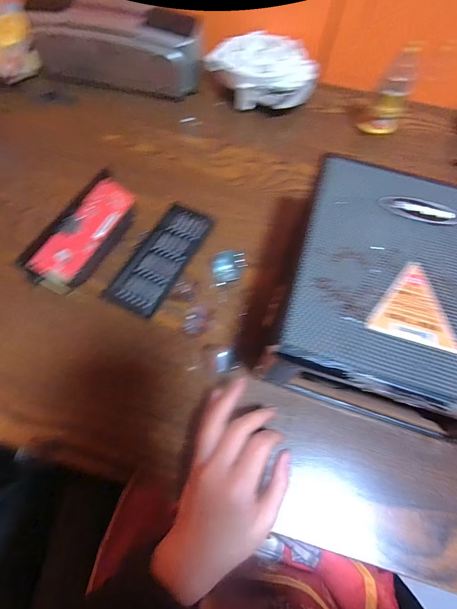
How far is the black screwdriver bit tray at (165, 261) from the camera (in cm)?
35.6
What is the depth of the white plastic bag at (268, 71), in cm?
50.2
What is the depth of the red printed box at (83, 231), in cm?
33.9
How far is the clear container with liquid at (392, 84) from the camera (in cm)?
45.8
